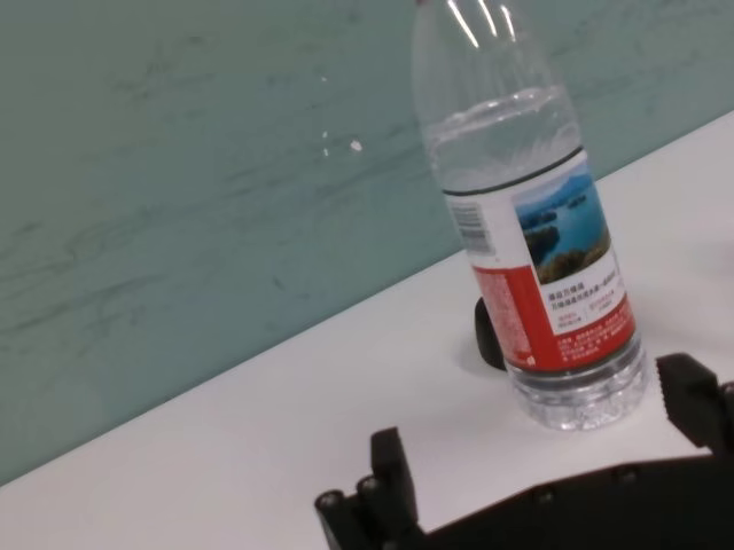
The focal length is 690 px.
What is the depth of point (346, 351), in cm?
50.5
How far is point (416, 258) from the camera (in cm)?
60.4
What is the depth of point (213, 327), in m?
0.547
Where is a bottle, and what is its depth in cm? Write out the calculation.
Pixel: (496, 109)
Edges: (457, 228), (594, 188)
Apparent span = sqrt((594 - 457)^2 + (228 - 188)^2) = 143 px
Real span: about 5.8 cm
Depth = focal length * real span / apparent span = 690 * 5.8 / 143 = 28.0 cm
